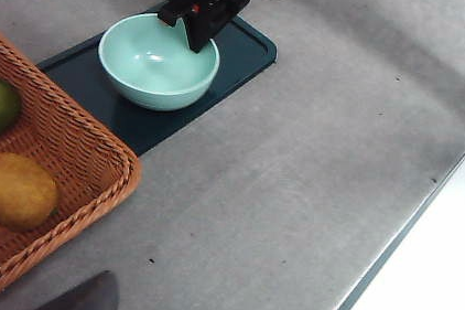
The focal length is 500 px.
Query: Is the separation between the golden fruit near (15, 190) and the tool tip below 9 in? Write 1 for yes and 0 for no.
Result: 0
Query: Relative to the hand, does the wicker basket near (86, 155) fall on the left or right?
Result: left
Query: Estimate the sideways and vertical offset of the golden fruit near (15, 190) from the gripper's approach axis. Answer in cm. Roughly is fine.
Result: left 24 cm; down 10 cm
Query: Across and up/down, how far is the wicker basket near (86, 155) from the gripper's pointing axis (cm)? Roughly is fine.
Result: left 20 cm; down 9 cm
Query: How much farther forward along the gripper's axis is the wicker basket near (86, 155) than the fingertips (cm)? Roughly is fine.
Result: 34 cm
